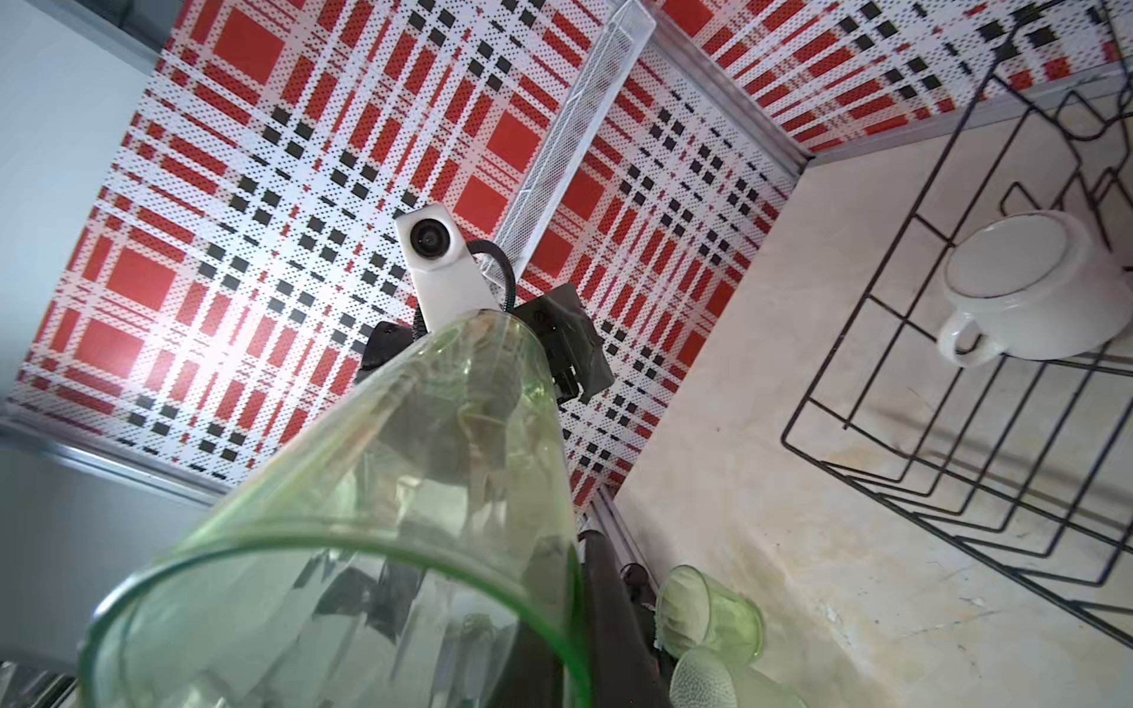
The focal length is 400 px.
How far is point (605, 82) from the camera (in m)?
0.650
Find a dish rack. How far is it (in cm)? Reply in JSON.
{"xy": [993, 451], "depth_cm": 33.8}
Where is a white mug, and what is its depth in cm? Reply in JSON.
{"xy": [1032, 278], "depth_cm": 28.2}
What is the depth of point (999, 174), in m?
0.442
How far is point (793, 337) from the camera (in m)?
0.588
